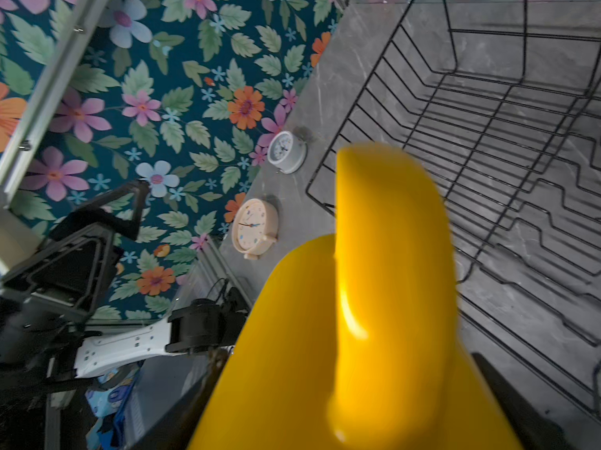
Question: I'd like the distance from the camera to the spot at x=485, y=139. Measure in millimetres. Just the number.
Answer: 350

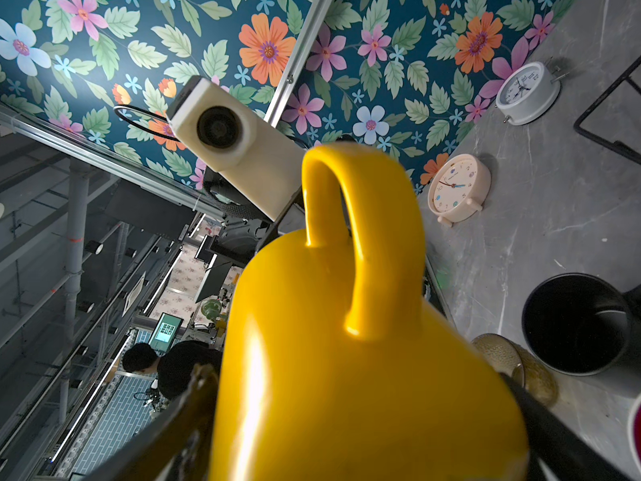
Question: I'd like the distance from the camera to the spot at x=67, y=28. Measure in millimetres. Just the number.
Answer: 574

